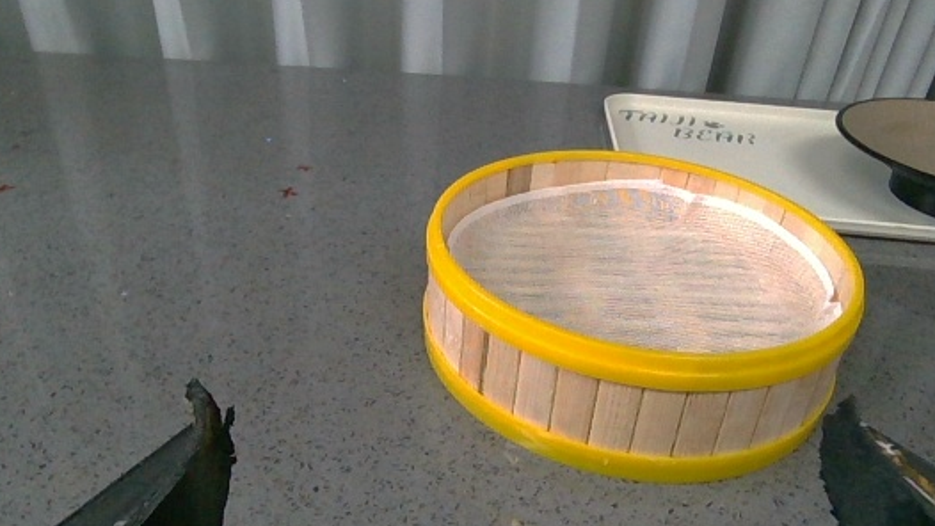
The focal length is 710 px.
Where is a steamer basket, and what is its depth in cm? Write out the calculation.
Position in the image: (596, 404)
Edges: (429, 274), (840, 357)
Size in the image = √((840 − 429)² + (357 − 274)²) = 419 px
Physical size ≈ 18.2 cm
Depth = focal length × physical size / size in the image = 710 × 18.2 / 419 = 30.8 cm
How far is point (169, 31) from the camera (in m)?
0.790
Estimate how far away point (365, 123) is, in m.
0.665
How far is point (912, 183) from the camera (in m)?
0.559
